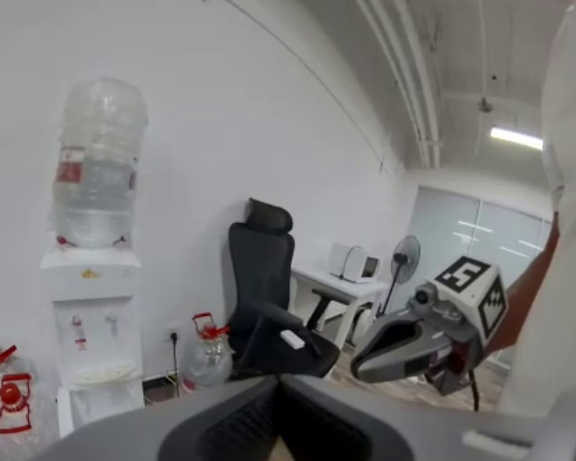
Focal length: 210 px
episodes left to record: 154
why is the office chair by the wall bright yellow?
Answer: the office chair is actually black, not yellow.
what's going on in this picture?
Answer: it's a wide-angle view of a white-walled room with a water dispenser, a black office chair, a white desk and a standing fan, while someone at the right holds a gripper with black and white markers on it.
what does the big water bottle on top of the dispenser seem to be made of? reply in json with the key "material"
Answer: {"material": "plastic"}
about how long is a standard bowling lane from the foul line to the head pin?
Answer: it's 60 feet, or about 18.3 metres.
Can you tell how far the surface at (445, 152) is from the camera?
Answer: 11.1 ft.
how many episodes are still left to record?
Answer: 154 episodes
Which one is less deep in the scene, the surface at (148, 284) or the surface at (372, 141)?
Answer: The surface at (148, 284).
Along the viewing direction, how far away is the dispenser at (93, 327)?
Answer: 1.5 ft.
